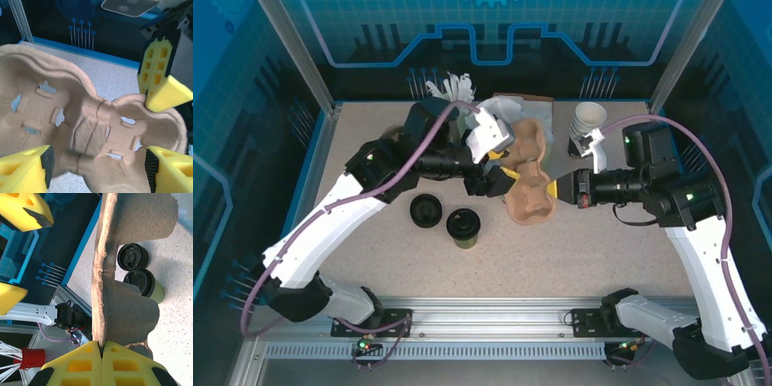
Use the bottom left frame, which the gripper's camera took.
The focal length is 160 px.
[request] If I'm looking through this camera, how far away is the takeout coffee @ 144,286? Use meters. Answer in JSON.
[reply] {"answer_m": 0.356}
[request] If I'm looking through this camera, how far away is the point at 114,244? Use meters. Answer in JSON.
[reply] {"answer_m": 0.087}
[request] If I'm looking through this camera, how far away is the point at 32,317? Use meters. Answer in JSON.
[reply] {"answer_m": 0.494}
